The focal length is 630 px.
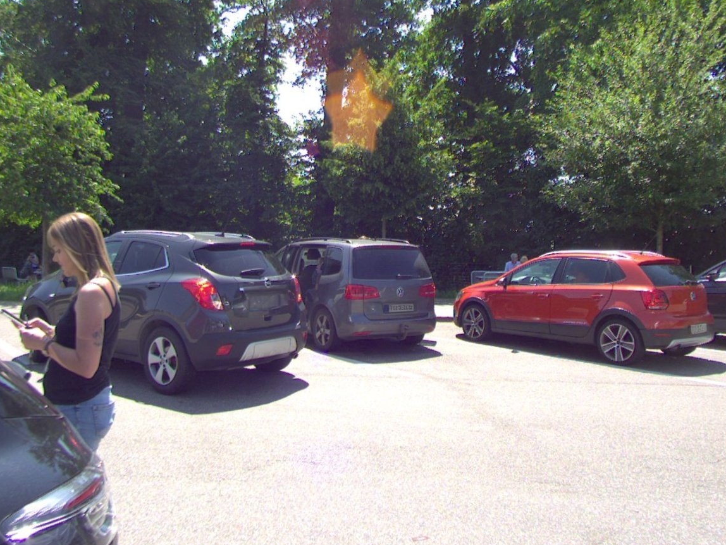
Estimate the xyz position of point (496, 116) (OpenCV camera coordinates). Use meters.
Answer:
(5.36, -6.08, 25.82)

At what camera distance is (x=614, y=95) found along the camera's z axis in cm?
1885

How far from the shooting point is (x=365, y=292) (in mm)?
8869

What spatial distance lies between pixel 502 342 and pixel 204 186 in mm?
18478

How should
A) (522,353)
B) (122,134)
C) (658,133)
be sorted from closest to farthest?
1. (522,353)
2. (658,133)
3. (122,134)

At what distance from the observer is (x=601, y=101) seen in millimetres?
18679

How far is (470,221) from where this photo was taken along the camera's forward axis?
2532cm

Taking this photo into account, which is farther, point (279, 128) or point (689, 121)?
point (279, 128)

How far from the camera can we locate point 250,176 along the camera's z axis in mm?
27651

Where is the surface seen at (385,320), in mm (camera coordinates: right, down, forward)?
(293, 636, 8790)

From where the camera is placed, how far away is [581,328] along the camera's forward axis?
904cm

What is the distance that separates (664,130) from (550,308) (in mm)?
9259

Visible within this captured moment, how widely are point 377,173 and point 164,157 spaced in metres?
12.8

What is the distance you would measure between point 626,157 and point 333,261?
13.2 metres

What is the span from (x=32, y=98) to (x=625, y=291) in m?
16.2

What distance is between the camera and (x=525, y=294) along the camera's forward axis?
387 inches

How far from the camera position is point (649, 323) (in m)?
8.30

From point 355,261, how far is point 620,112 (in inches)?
577

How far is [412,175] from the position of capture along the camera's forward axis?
17966 mm

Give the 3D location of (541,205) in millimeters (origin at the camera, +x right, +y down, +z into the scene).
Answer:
(6729, -2471, 24414)

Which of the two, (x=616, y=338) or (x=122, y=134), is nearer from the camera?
(x=616, y=338)

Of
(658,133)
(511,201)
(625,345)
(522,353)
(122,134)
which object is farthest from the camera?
(122,134)

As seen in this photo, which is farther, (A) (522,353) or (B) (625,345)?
(A) (522,353)
